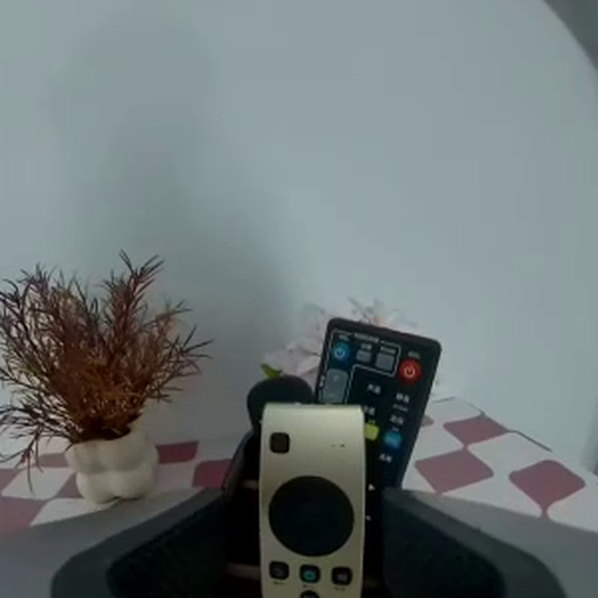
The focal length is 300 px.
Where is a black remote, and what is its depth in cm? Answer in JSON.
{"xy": [381, 381], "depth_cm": 11.9}
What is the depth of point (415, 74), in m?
0.365
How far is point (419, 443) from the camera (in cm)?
38.3
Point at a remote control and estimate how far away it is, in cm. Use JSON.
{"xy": [311, 525], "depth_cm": 9.2}
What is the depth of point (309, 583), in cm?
9.0
